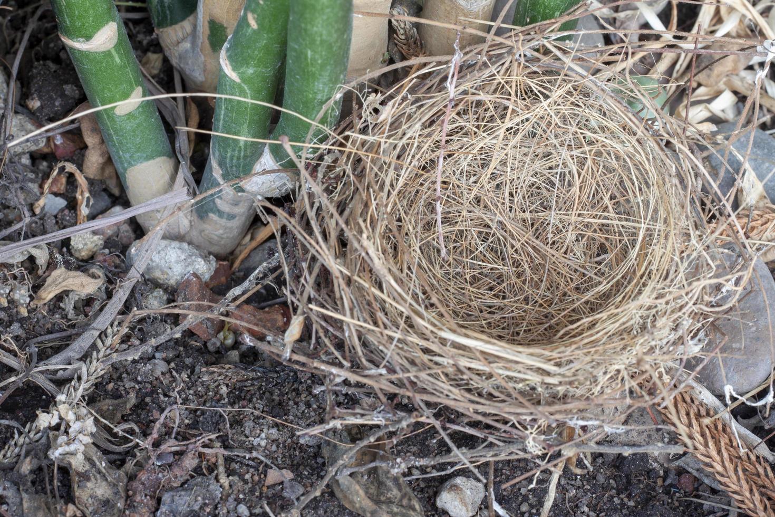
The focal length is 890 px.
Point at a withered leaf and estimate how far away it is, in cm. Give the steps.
Location: (69, 284)
Opposite edges: (32, 300), (102, 276)
Size in pixels = √((102 - 32)² + (300 - 276)²) = 74 px
Real size ≈ 2.1 cm
Depth = focal length · real size / size in pixels = 890 · 2.1 / 74 = 25.3 cm
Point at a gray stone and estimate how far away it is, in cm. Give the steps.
Location: (174, 262)
Opposite edges: (126, 259), (214, 265)
Size in pixels = √((214 - 126)² + (265 - 259)²) = 88 px
Real size ≈ 2.7 cm
Depth = focal length · real size / size in pixels = 890 · 2.7 / 88 = 27.3 cm
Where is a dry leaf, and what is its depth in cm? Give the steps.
Location: (97, 153)
Opposite edges: (80, 105), (113, 194)
Size in pixels = √((113 - 80)² + (194 - 105)²) = 95 px
Real size ≈ 3.0 cm
Depth = focal length · real size / size in pixels = 890 · 3.0 / 95 = 28.1 cm
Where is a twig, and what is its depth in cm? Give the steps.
Location: (443, 135)
Opposite edges: (442, 257), (458, 31)
Size in pixels = √((458 - 442)² + (257 - 31)²) = 227 px
Real size ≈ 6.1 cm
Depth = focal length · real size / size in pixels = 890 · 6.1 / 227 = 23.9 cm
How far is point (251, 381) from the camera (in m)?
0.25
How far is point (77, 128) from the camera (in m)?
0.28
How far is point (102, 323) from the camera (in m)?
0.25
